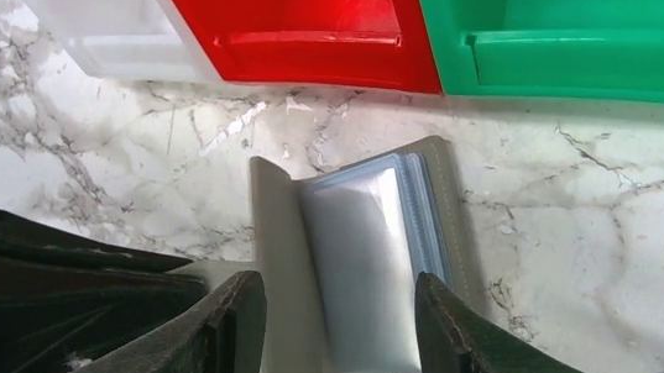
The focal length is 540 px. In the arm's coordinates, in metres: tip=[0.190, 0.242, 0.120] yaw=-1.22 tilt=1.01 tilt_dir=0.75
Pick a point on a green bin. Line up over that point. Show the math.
Green bin: at (646, 16)
Where the gripper would land: (469, 264)
Gap right in the image ≈ 0.071 m
Gap up in the image ≈ 0.095 m
Image right, in the arm's axes = (cos(yaw), sin(yaw)) = (cos(-1.22), sin(-1.22)) = (0.344, -0.939)
Image up, in the arm's axes = (-sin(yaw), cos(yaw)) = (0.939, 0.344)
Move = gap right × image right + gap up × image up = 0.071 × (0.344, -0.939) + 0.095 × (0.939, 0.344) = (0.114, -0.034) m
Goal = tip + move = (0.190, 0.242) + (0.114, -0.034) = (0.304, 0.208) m
Length of the move = √(0.114² + (-0.034)²) = 0.119 m
Lined up before the move (within 0.02 m)? 0.119 ≥ 0.02, so no
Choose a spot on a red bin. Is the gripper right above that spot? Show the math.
Red bin: at (287, 4)
Where the gripper would land: (469, 264)
Gap right in the image ≈ -0.098 m
Gap up in the image ≈ 0.137 m
Image right, in the arm's axes = (cos(yaw), sin(yaw)) = (cos(-1.22), sin(-1.22)) = (0.344, -0.939)
Image up, in the arm's axes = (-sin(yaw), cos(yaw)) = (0.939, 0.344)
Move = gap right × image right + gap up × image up = -0.098 × (0.344, -0.939) + 0.137 × (0.939, 0.344) = (0.095, 0.139) m
Goal = tip + move = (0.190, 0.242) + (0.095, 0.139) = (0.285, 0.381) m
Length of the move = √(0.095² + 0.139²) = 0.168 m
Lined up (within 0.02 m)? 0.168 ≥ 0.02, so no
